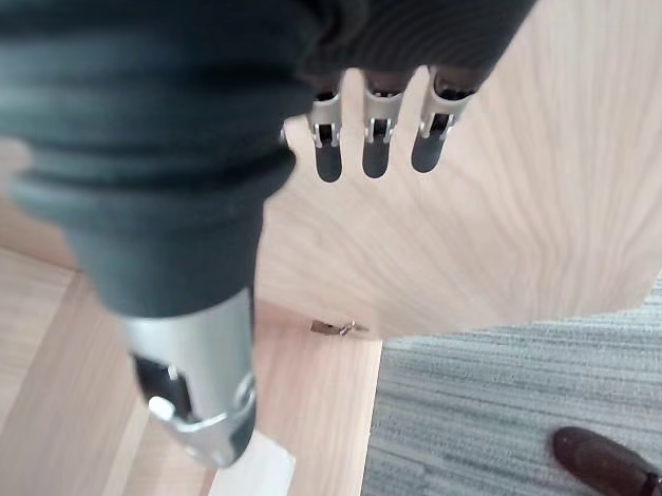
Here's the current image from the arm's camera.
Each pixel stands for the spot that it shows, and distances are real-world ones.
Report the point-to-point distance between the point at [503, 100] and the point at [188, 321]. 7.3 inches
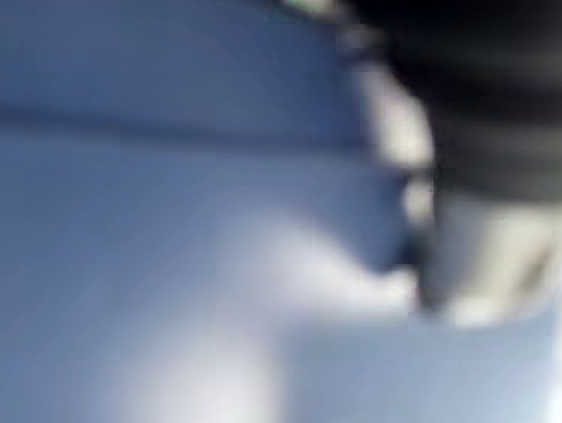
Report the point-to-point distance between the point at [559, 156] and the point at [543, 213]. 1.3 inches
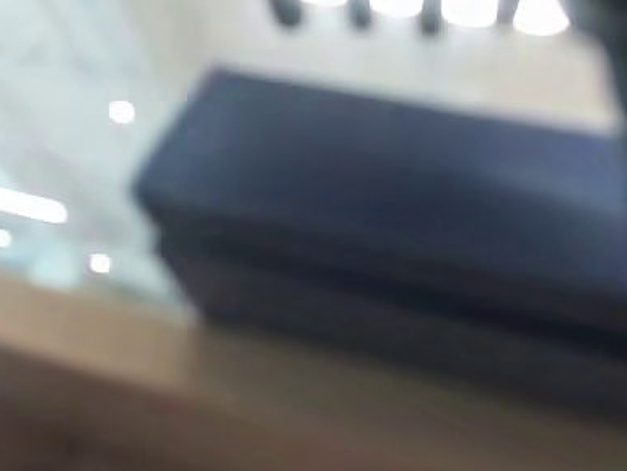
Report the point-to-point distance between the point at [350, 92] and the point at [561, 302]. 3.6 inches
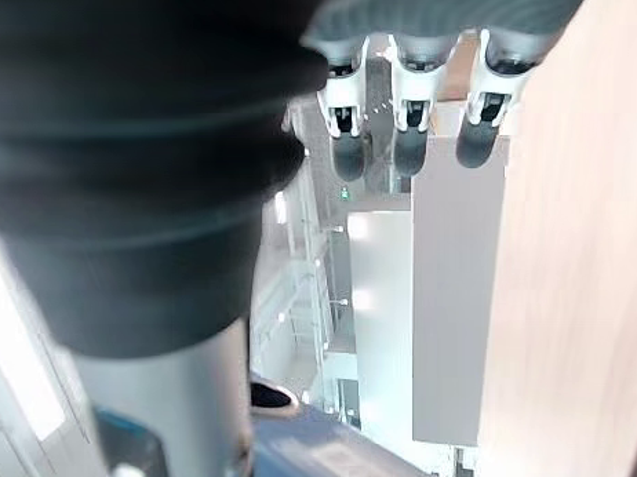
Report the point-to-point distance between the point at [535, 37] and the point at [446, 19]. 1.1 inches
